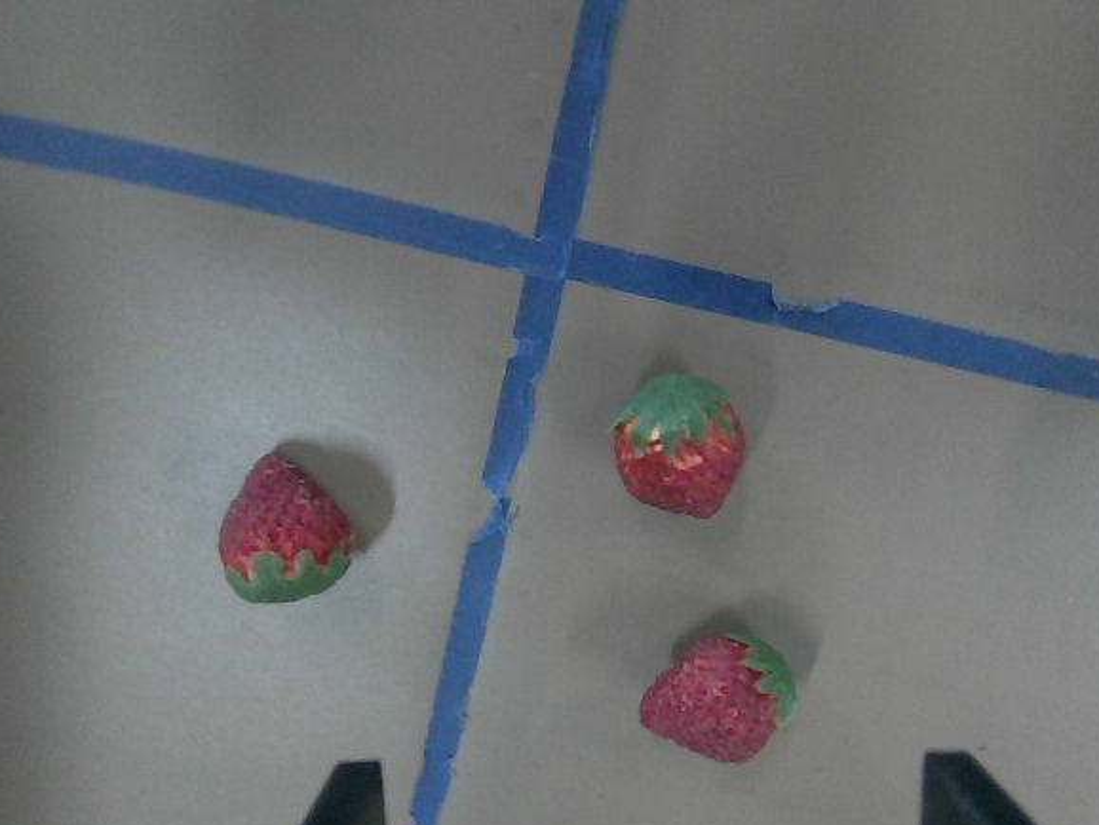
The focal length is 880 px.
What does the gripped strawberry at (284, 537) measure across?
3 centimetres
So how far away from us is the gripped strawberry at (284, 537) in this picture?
21 centimetres
